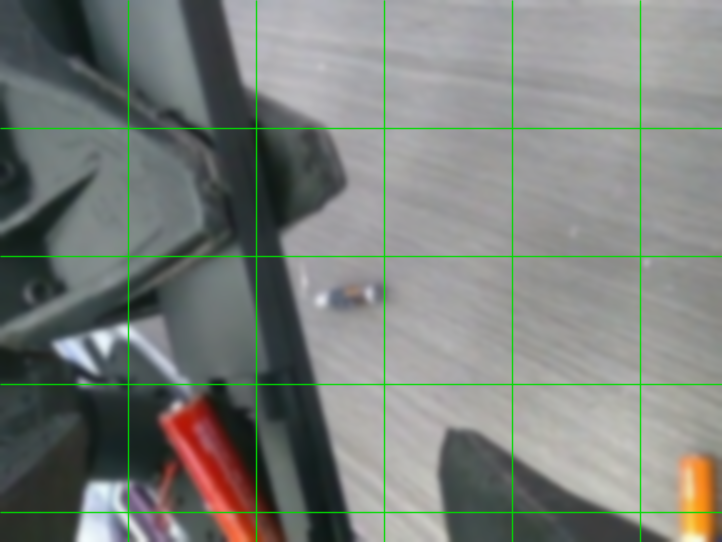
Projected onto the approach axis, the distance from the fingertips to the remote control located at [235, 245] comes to 0.019 m.
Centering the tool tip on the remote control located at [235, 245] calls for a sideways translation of 0.004 m to the left.
